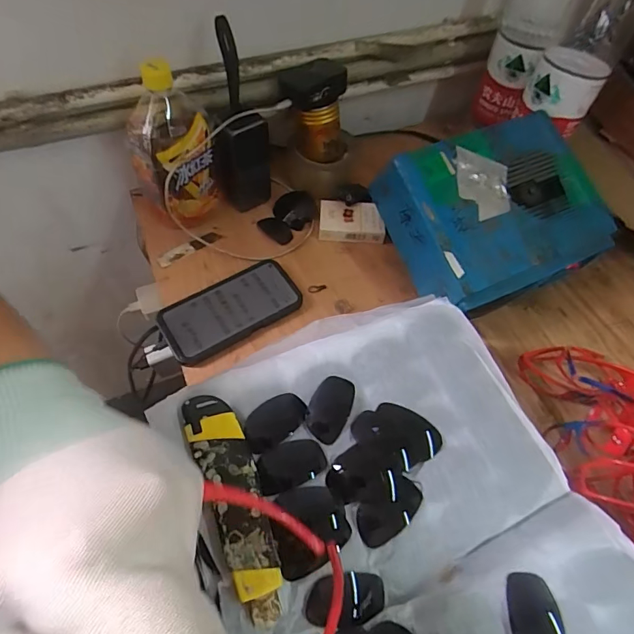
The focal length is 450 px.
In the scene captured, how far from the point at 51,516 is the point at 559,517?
343mm

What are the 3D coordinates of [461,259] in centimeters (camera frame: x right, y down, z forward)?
(15.5, -6.2, 48.3)

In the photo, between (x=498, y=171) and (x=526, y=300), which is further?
(x=526, y=300)

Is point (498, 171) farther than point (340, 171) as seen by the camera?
No

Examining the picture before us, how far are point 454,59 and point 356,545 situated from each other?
0.705 metres

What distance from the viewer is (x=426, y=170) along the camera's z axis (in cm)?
51.1

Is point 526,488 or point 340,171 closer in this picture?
point 526,488

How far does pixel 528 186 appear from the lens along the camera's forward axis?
540mm

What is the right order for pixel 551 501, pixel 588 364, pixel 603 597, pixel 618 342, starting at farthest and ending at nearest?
pixel 618 342, pixel 588 364, pixel 551 501, pixel 603 597

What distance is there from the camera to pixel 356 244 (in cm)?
62.3

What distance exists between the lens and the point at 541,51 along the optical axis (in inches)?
23.67

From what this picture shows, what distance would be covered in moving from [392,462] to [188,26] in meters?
0.602

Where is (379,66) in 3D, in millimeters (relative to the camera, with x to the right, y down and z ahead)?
(92, -366, 656)

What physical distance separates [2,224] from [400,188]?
1.812 ft

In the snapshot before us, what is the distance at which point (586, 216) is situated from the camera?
0.531 meters

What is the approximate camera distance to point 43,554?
0.129m

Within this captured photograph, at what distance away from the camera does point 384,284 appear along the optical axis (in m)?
0.575

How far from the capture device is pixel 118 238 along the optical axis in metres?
0.733

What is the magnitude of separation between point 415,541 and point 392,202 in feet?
1.170

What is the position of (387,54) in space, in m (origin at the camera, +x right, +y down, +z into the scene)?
(0.101, -0.376, 0.643)

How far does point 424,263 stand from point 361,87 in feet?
1.108

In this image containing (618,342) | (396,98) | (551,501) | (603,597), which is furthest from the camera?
(396,98)

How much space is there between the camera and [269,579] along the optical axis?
293 mm
